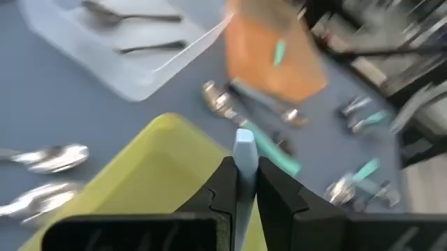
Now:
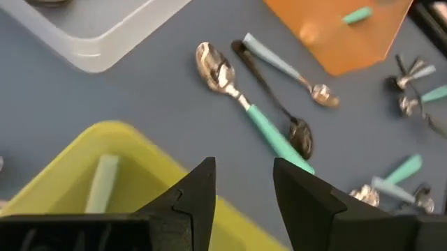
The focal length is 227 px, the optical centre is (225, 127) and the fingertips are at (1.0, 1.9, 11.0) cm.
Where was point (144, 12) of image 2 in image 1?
[178, 58]
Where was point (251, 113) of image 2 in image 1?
[246, 127]
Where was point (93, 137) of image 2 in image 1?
[153, 130]
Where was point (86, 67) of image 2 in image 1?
[134, 95]
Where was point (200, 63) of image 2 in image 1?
[206, 93]
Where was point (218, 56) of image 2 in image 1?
[220, 89]
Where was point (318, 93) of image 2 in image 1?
[290, 115]
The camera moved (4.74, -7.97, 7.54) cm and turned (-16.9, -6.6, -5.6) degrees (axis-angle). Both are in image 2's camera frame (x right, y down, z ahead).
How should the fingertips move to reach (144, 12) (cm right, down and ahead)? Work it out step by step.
Same point in image 1: (178, 58)
Lens distortion: small
Corrected for the turn = (178, 58) rotated by (16.9, 6.6, 5.6) degrees = (211, -27)
Parallax in x = 211 - 144 = 67 px
Pixels from centre = 211 - 225 = -14 px
Depth = (focal length × move right - pixels from centre × move ahead) / parallax = (227 × 4.74 - (-14) × 7.54) / 67 = (1075.98 - (-105.56)) / 67 = 1181.54 / 67 = 17.6 cm
Right of the camera ≈ -6.3 cm
Down from the camera ≈ -9.1 cm
Offset = (right, down, depth) - fingertips = (-6.3, -9.1, 17.6) - (1.0, 1.9, 11.0) = (-7.3, -11.0, 6.6) cm
Between the fingers? no
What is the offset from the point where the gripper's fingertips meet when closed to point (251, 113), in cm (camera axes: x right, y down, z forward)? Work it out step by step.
Same point in image 1: (246, 127)
Lens distortion: small
Corrected for the turn = (246, 127) rotated by (16.9, 6.6, 5.6) degrees = (278, 61)
Parallax in y = 61 - 113 = -52 px
Pixels from centre = 61 - 127 = -66 px
Depth = (focal length × move down - pixels from centre × move ahead) / parallax = (227 × (-7.97) - (-66) × 7.54) / (-52) = (-1809.19 - (-497.64)) / (-52) = -1311.55 / (-52) = 25.2 cm
Right of the camera = (x - centre x) × depth / focal length = (251 - 225) × 25.2 / 227 = 2.9 cm
Down from the camera = (y - centre y) × depth / focal length = (113 - 127) × 25.2 / 227 = -1.6 cm
Offset = (right, down, depth) - fingertips = (2.9, -1.6, 25.2) - (1.0, 1.9, 11.0) = (1.9, -3.5, 14.2) cm
Between the fingers? no
